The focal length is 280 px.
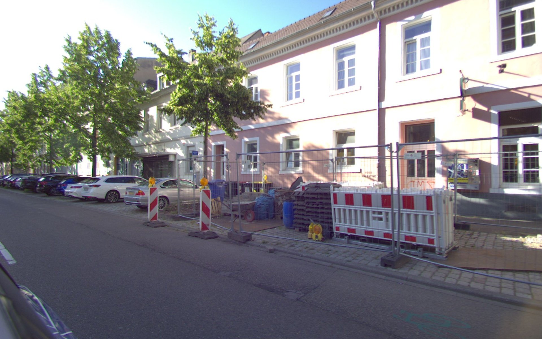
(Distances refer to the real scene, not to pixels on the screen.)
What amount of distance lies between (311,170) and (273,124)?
137 inches

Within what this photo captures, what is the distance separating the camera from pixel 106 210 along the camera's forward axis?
42.1 feet

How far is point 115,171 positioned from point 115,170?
0.34 feet

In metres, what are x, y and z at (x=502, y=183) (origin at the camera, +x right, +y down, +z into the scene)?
(7.74, 0.49, 9.24)

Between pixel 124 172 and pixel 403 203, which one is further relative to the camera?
pixel 124 172

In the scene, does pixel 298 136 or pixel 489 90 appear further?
pixel 298 136

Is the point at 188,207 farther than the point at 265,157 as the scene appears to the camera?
No

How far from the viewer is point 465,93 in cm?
951

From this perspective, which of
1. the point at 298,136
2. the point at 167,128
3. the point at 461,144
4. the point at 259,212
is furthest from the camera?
the point at 167,128

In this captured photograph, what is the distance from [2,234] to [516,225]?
13.7m

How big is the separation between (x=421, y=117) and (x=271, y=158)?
7523 mm

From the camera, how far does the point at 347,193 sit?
606cm

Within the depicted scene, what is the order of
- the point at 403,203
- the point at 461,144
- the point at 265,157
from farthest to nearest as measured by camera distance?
the point at 265,157, the point at 461,144, the point at 403,203

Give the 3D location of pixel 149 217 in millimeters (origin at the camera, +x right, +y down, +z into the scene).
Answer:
(-4330, 1744, 10425)

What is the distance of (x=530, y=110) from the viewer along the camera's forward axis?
28.7ft

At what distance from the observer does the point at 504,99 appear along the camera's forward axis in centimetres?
908

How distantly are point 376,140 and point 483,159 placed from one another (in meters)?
3.68

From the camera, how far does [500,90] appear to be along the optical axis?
30.0ft

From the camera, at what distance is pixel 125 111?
21047 mm

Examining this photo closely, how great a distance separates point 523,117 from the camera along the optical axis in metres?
8.90

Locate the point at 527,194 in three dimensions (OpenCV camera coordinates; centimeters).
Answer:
(804, 77, 869)

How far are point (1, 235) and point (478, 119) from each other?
1443 cm

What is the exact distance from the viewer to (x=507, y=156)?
9.11 m
